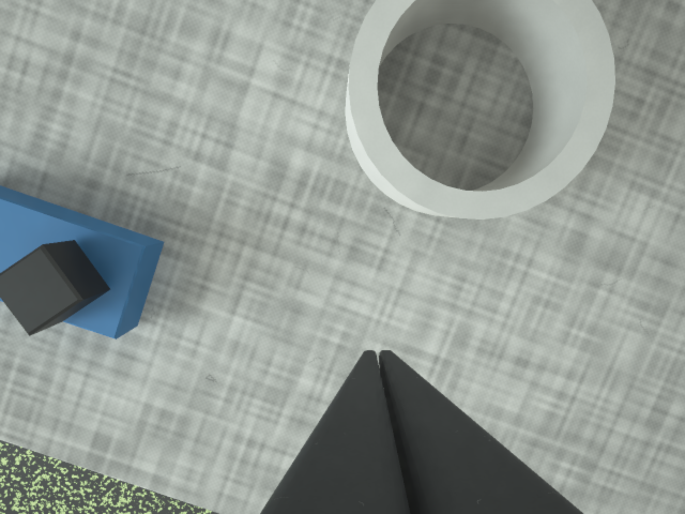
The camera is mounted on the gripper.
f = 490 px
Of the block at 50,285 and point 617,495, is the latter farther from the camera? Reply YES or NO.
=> YES.
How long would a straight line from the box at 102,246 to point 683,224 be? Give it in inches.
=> 10.3 in.
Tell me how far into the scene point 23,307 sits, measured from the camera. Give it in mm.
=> 181 mm.
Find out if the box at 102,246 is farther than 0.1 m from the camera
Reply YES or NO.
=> YES.
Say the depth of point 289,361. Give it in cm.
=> 23.6 cm.
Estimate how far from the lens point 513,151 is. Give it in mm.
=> 228 mm.
